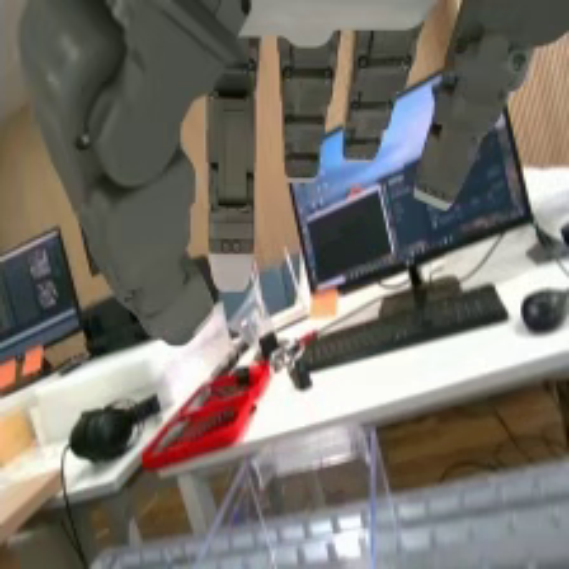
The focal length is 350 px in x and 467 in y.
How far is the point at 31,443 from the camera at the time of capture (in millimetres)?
1186

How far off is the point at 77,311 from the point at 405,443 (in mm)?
1577

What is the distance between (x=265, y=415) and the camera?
676 mm

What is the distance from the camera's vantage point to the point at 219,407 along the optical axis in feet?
2.44

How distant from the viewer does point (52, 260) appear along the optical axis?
1.34 meters

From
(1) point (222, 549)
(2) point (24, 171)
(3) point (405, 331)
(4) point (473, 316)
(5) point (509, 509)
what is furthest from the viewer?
(2) point (24, 171)

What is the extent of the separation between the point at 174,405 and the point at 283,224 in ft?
6.22

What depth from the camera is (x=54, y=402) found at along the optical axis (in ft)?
3.56

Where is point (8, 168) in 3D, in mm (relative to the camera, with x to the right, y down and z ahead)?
(-2673, -825, 3303)

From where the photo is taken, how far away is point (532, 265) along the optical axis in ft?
2.66

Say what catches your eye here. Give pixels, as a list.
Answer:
- clear container [318, 488]

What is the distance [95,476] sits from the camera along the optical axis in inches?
29.00

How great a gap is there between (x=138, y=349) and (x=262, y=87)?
208.3 cm

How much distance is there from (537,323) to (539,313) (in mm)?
13

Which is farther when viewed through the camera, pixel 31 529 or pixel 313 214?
pixel 31 529

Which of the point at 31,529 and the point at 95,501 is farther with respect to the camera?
the point at 31,529

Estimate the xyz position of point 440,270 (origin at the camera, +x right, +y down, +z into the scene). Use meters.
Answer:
(0.451, -0.028, 1.027)

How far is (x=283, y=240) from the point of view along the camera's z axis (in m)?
2.75
